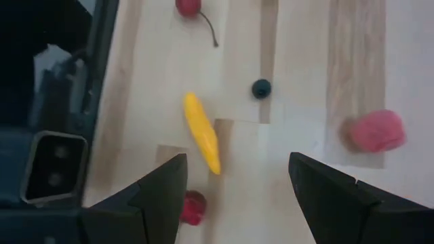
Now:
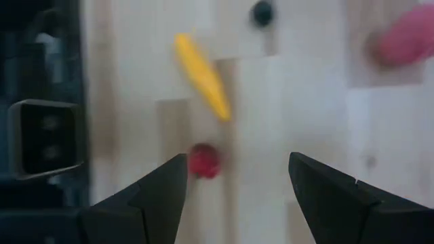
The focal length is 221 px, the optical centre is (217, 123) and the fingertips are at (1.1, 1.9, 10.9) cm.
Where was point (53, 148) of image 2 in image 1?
[57, 176]
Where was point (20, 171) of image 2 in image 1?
[25, 195]
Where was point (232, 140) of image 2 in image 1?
[220, 192]
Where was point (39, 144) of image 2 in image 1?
[47, 170]
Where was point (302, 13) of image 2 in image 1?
[294, 94]
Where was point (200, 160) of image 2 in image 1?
[188, 207]
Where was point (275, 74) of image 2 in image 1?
[266, 140]
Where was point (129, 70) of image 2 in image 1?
[139, 114]
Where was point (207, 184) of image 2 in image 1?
[190, 230]
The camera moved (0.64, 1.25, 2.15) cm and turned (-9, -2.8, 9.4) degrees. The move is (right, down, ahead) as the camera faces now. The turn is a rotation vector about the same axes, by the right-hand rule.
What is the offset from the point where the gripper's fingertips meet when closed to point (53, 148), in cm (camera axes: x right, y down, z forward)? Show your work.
In image 1: (57, 176)
Lens distortion: small
Corrected for the turn = (57, 176) rotated by (9, 2.8, -9.4) degrees = (85, 162)
Disparity in x = 85 - 53 = 32 px
Pixels from centre = 85 - 217 = -132 px
Depth = (focal length * move right - pixels from centre * move ahead) / disparity = (221 * 0.64 - (-132) * 2.15) / 32 = (141.44 - (-283.8)) / 32 = 425.24 / 32 = 13.3 cm
Right of the camera: about -10.0 cm
Down from the camera: about 1.6 cm
From the fingertips = (right, down, depth) - fingertips = (-10.0, 1.6, 13.3) - (1.1, 1.9, 10.9) = (-11.1, -0.3, 2.4) cm
Would closing now pinch that exact spot? no
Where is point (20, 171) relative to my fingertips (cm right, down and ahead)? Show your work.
In image 1: (25, 195)
Lens distortion: small
Corrected for the turn = (25, 195) rotated by (9, 2.8, -9.4) degrees = (62, 183)
Disparity in x = 62 - 20 = 42 px
Pixels from centre = 62 - 217 = -155 px
Depth = (focal length * move right - pixels from centre * move ahead) / disparity = (221 * 0.64 - (-155) * 2.15) / 42 = (141.44 - (-333.25)) / 42 = 474.69 / 42 = 11.3 cm
Right of the camera = (x - centre x) * depth / focal length = (20 - 217) * 11.3 / 221 = -10.1 cm
Down from the camera = (y - centre y) * depth / focal length = (171 - 123) * 11.3 / 221 = 2.5 cm
From the fingertips = (right, down, depth) - fingertips = (-10.1, 2.5, 11.3) - (1.1, 1.9, 10.9) = (-11.2, 0.6, 0.4) cm
Would closing now pinch that exact spot? no
